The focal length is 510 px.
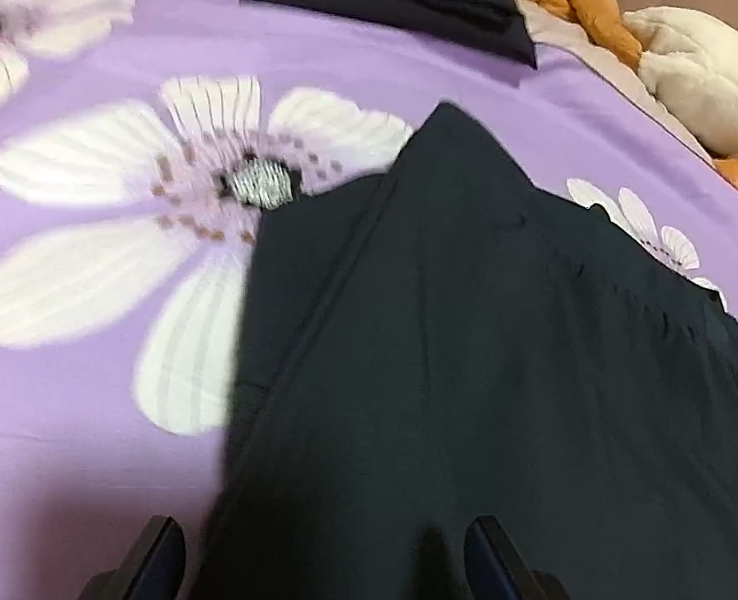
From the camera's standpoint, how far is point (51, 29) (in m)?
0.28

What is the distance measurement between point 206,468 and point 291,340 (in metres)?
0.05

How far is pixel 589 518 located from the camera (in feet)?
0.57

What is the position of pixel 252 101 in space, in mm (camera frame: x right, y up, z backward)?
(-66, 121, -285)

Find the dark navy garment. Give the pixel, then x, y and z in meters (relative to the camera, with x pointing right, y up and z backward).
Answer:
(537, 385), at (0.070, -0.033, -0.200)

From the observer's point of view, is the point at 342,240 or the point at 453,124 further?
the point at 453,124

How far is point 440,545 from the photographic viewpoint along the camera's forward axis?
0.14 meters

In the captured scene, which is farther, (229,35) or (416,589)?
(229,35)

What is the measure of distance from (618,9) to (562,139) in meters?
0.46

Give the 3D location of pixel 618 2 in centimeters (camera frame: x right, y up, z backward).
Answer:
(42.9, 53.4, -69.4)

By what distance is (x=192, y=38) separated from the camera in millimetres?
312

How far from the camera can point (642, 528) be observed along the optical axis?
18.2cm

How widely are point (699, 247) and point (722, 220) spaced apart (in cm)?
12.0

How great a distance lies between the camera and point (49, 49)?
0.26 metres

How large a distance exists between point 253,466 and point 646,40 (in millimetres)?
809

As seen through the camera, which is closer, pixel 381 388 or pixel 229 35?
pixel 381 388

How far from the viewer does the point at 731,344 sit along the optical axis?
0.33 meters

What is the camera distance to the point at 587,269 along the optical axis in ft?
0.93
